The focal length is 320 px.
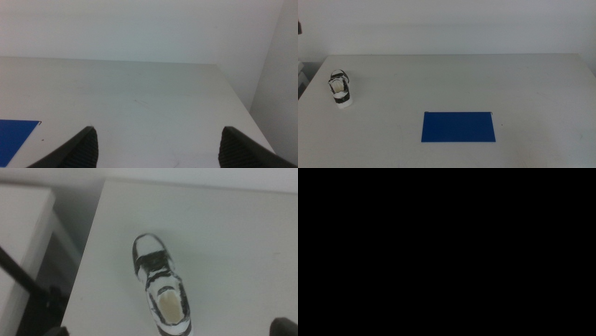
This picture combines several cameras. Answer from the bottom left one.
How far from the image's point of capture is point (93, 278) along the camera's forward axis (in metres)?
0.496

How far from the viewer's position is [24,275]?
1.583 feet

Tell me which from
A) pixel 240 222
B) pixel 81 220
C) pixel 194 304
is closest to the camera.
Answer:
pixel 194 304

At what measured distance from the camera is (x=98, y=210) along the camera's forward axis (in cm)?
56.9

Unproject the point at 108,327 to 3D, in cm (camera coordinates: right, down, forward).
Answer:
(-5.6, 10.5, 45.1)

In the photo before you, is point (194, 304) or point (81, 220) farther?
point (81, 220)

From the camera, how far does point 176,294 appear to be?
15.65 inches

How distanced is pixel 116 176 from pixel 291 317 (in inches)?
14.26

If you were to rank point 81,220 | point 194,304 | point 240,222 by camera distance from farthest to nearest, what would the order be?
point 81,220 → point 240,222 → point 194,304

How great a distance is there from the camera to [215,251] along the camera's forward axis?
0.501 metres

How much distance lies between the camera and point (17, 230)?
1.836ft

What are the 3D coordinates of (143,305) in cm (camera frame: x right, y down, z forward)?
(-0.8, 7.7, 46.3)

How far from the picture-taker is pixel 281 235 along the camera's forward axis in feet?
1.659

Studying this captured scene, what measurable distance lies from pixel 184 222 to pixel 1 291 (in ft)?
0.991

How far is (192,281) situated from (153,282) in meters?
0.087

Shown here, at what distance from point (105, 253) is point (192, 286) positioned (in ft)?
0.483

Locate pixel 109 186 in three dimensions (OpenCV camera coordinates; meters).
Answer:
(-0.071, -0.118, 0.597)

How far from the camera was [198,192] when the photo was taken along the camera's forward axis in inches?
22.32

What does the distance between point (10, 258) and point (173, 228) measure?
246mm

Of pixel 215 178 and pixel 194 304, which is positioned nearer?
pixel 194 304

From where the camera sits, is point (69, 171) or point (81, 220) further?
point (81, 220)

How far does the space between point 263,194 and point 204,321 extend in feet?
0.822

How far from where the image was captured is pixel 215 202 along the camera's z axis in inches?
21.75
